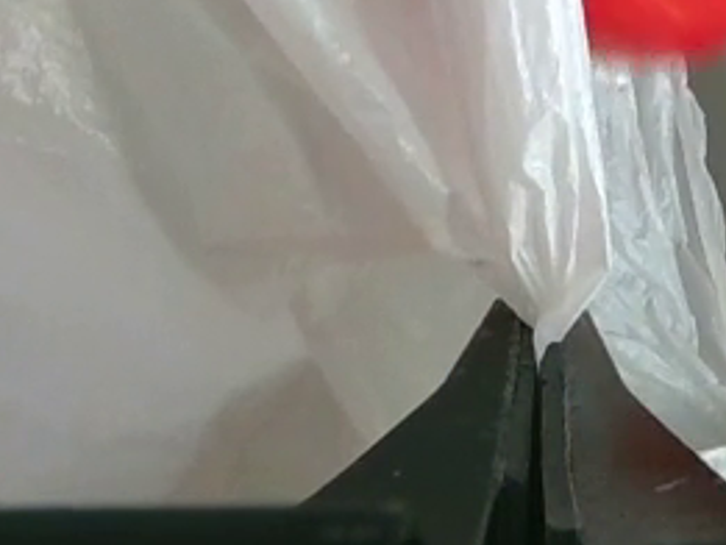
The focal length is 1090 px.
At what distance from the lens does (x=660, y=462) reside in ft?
0.300

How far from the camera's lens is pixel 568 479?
0.292 ft

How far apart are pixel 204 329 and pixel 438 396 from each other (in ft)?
0.447

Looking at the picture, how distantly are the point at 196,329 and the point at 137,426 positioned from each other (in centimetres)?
2.3

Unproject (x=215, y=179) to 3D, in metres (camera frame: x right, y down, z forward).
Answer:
(-0.031, -0.021, 0.243)

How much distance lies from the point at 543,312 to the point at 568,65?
31 mm

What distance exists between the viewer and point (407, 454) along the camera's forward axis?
9.5cm

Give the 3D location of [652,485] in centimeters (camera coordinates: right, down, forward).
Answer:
(2.3, 1.7, 8.7)

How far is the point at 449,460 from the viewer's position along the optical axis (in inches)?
3.68

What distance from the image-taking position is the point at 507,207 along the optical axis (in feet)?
0.434

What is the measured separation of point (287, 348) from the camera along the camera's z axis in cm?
24.7

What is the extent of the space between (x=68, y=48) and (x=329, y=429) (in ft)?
0.321

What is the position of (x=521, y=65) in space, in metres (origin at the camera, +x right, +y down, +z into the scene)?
(0.020, -0.026, 0.133)

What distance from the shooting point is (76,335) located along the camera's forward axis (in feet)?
0.749

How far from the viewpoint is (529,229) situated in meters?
0.131

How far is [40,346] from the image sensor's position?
0.225m
